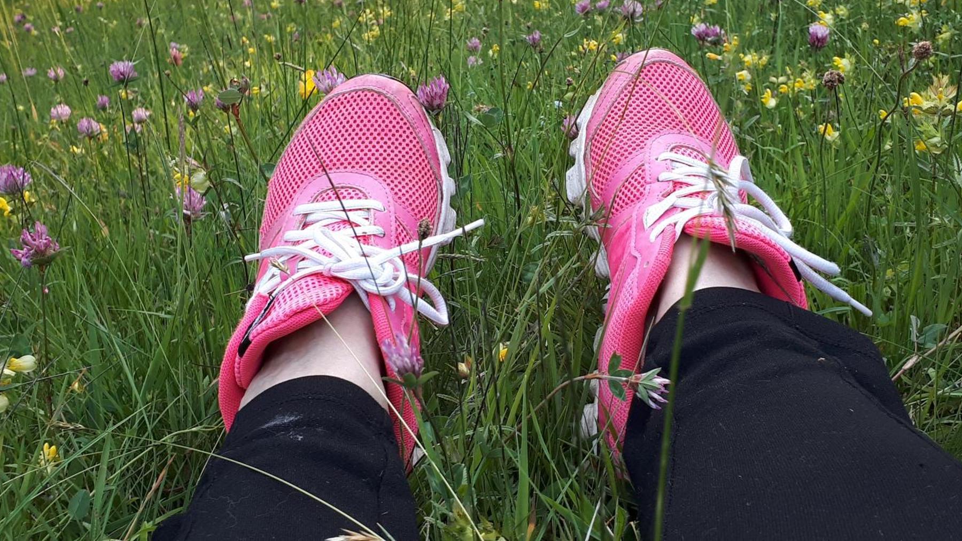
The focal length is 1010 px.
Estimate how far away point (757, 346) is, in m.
0.405
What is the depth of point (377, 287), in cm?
46.4
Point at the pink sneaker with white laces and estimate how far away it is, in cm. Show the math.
Location: (666, 200)
Edge pixels: (618, 450), (656, 49)
Size in pixels = √((656 − 618)² + (450 − 49)²) = 403 px
True size ≈ 21.5 cm
Depth = focal length × true size ÷ size in pixels = 1010 × 21.5 ÷ 403 = 53.9 cm
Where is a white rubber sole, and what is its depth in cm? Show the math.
Location: (600, 252)
Edge pixels: (588, 98), (594, 441)
Size in pixels = √((594 − 588)² + (441 − 98)²) = 343 px
True size ≈ 20.3 cm
Depth = focal length × true size ÷ size in pixels = 1010 × 20.3 ÷ 343 = 59.8 cm
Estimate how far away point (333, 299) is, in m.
0.466
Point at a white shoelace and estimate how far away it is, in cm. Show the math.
Location: (354, 256)
Edge pixels: (249, 254), (441, 295)
Size in pixels = √((441 − 249)² + (295 − 254)²) = 196 px
True size ≈ 9.6 cm
Depth = focal length × true size ÷ size in pixels = 1010 × 9.6 ÷ 196 = 49.5 cm
